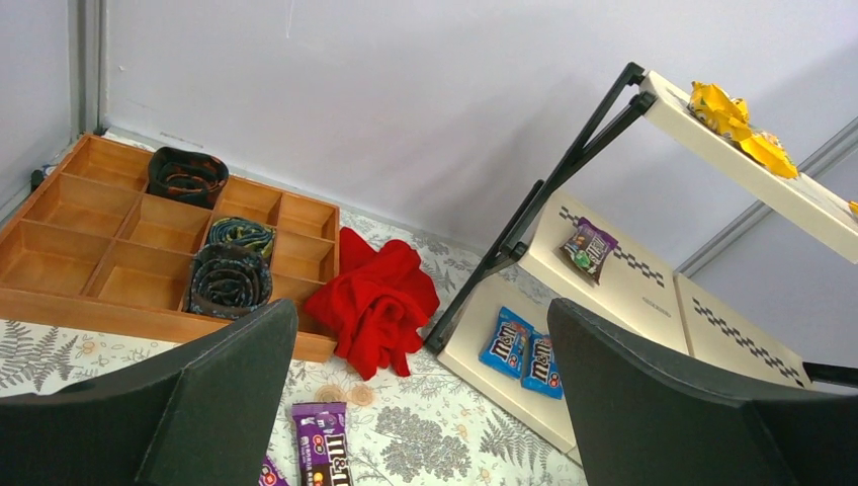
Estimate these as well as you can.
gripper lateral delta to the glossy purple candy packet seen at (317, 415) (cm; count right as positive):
-12.3
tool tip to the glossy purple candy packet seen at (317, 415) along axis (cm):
8.2
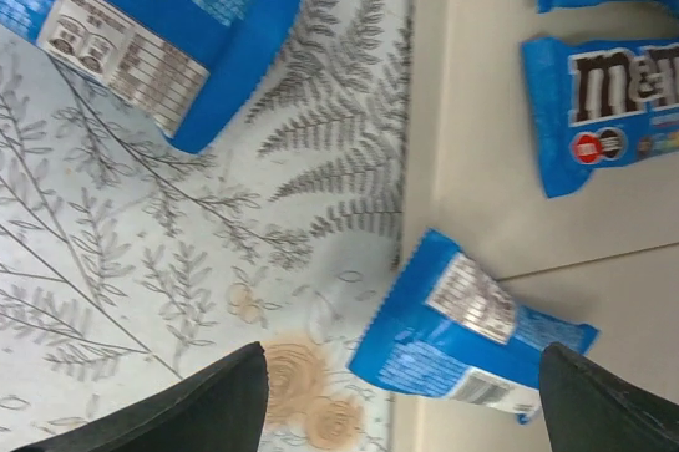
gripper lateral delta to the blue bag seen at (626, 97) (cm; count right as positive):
9.3
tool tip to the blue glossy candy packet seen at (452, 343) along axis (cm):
3.8
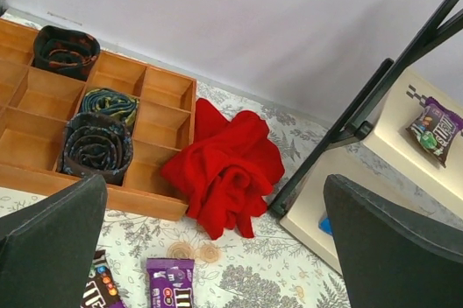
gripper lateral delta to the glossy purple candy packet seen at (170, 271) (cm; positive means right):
-6.2
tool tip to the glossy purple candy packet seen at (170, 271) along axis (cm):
8.2
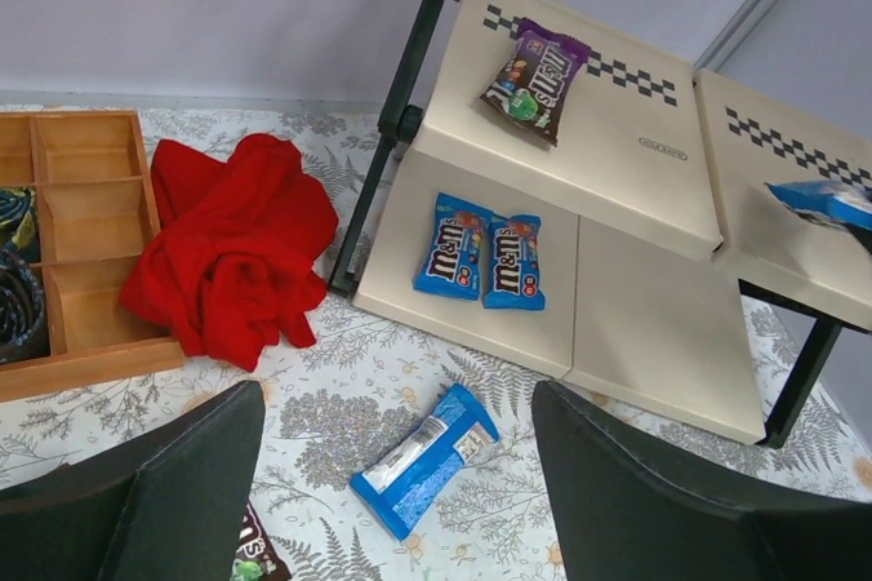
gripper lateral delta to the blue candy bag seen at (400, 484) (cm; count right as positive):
-0.5
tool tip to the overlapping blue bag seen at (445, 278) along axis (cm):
29.7
